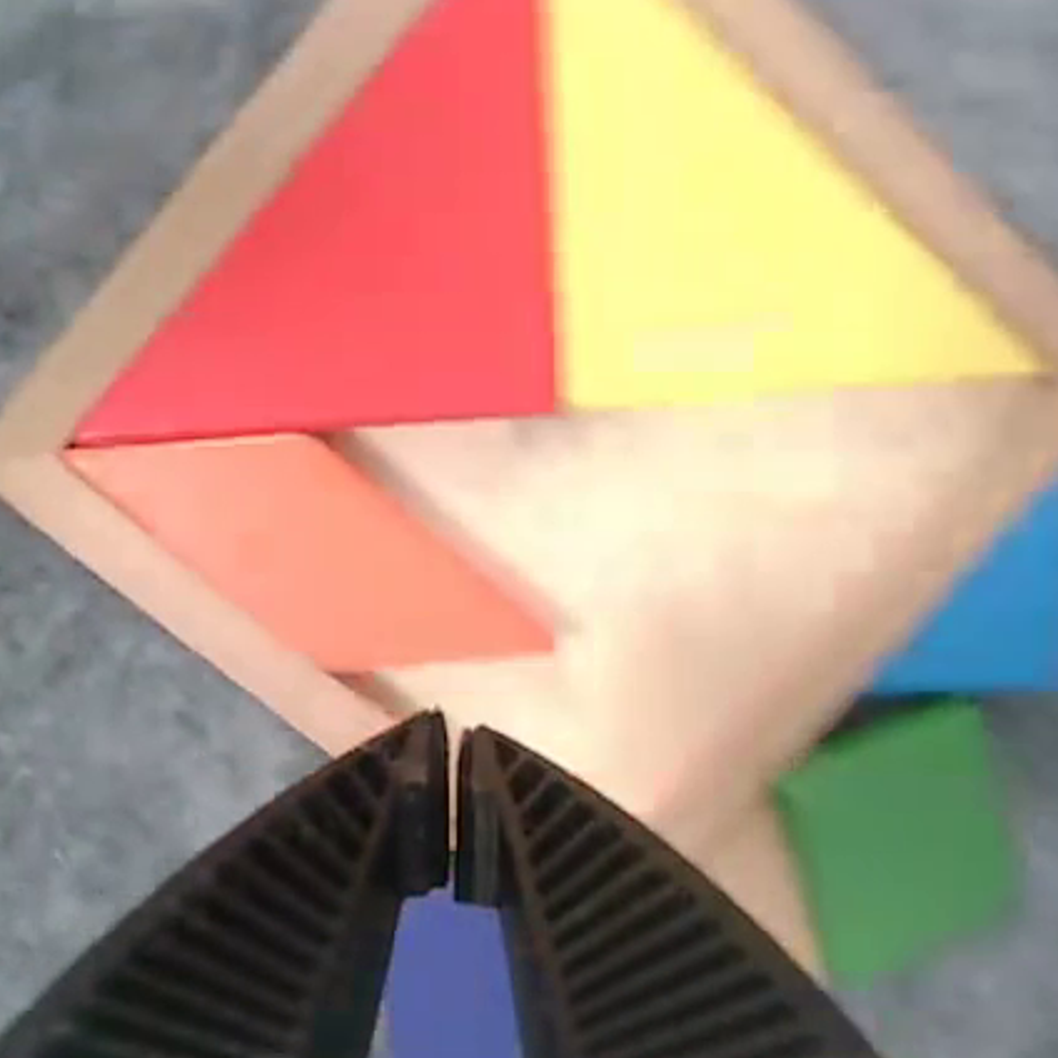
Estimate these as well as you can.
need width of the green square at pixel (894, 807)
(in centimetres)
3.4
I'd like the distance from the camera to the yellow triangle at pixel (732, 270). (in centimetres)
16.7
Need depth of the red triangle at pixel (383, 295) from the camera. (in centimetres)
16.3
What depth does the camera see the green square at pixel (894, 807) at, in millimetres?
178
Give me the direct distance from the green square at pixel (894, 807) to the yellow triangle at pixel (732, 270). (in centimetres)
8.6
